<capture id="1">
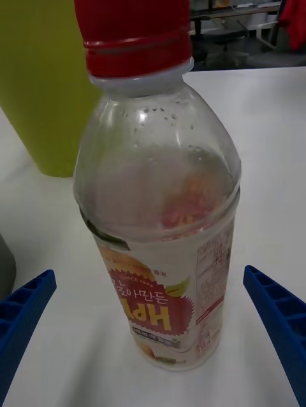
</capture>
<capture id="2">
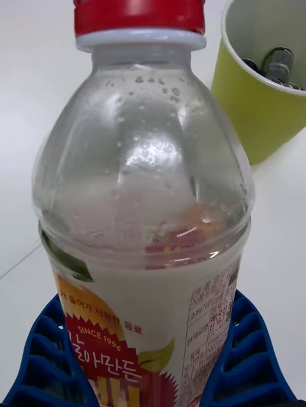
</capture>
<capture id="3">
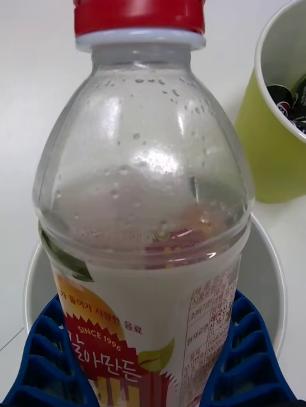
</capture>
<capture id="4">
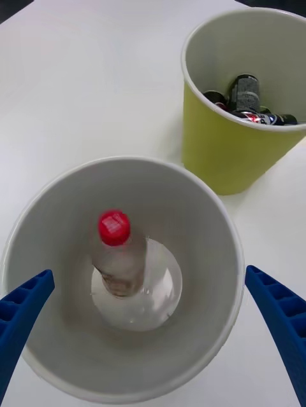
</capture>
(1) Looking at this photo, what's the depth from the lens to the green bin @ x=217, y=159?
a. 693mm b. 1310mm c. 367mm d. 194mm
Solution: c.
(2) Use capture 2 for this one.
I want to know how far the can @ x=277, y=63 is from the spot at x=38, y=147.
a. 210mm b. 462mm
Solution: b.
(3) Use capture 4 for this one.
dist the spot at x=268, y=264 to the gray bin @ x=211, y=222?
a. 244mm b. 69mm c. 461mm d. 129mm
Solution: a.
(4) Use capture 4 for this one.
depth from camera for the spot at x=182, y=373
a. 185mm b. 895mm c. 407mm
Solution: a.
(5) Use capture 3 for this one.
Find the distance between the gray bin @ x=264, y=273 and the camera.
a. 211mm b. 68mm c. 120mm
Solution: a.
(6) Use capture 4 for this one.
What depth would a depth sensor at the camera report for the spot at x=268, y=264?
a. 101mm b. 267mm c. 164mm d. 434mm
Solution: d.
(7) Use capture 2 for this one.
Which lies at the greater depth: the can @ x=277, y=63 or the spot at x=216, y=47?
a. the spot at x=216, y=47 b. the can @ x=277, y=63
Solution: a.
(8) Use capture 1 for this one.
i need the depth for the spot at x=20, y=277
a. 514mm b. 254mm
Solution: b.
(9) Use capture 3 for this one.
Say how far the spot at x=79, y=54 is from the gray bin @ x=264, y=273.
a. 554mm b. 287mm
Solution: a.
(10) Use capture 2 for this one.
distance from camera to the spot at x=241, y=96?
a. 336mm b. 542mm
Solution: a.
